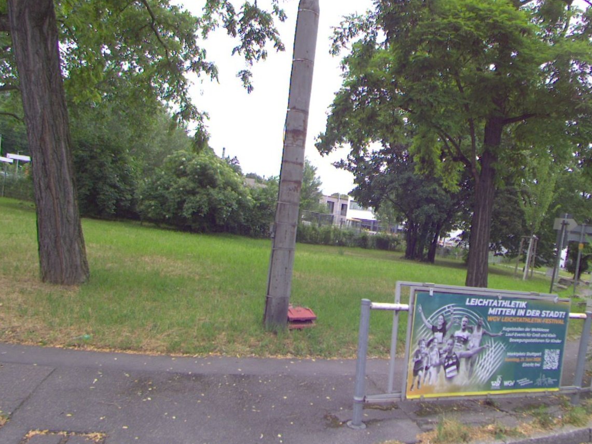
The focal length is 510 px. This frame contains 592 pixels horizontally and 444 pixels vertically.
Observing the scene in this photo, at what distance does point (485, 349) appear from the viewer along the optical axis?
4382 mm

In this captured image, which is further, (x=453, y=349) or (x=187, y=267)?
(x=187, y=267)

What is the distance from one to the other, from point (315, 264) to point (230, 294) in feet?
24.6

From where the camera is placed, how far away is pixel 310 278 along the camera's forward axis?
1209 centimetres

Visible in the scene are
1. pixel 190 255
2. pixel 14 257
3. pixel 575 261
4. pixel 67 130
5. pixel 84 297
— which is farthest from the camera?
pixel 575 261

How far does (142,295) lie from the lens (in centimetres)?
746

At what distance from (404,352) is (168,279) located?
4.64 meters

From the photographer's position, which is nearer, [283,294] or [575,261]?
[283,294]

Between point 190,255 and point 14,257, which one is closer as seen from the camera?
point 14,257

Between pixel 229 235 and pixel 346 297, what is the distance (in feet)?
56.9

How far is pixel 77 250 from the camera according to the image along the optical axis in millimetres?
7541

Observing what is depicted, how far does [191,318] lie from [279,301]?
1.23 meters

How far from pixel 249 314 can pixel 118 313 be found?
65.3 inches

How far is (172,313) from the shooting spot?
675 cm

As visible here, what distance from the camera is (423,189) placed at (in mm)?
24767

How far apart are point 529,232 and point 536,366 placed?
26.5 metres

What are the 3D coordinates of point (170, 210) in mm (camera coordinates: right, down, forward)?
(-5873, -499, 25031)

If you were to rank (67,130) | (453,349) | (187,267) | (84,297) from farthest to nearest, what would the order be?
1. (187,267)
2. (67,130)
3. (84,297)
4. (453,349)

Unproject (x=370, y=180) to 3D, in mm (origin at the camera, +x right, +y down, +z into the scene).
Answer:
(4098, -2202, 27953)

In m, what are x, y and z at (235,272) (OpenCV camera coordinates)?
(-1.25, 1.03, 10.90)

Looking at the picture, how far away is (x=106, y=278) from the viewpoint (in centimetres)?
814

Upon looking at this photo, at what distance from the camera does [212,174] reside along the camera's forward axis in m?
24.1

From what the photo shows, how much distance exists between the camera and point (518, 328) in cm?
449
